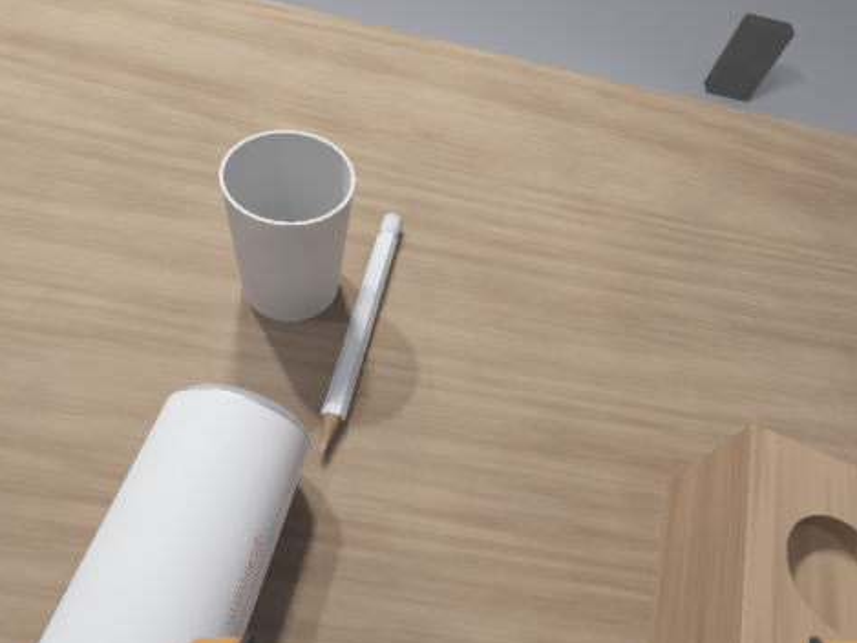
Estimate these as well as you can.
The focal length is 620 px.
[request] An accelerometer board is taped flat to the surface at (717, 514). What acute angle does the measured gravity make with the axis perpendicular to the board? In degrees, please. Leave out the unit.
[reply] 90
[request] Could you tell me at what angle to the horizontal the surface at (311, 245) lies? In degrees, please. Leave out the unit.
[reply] 87
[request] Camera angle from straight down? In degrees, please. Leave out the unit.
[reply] 34
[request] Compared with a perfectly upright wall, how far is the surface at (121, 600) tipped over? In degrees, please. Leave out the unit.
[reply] 80
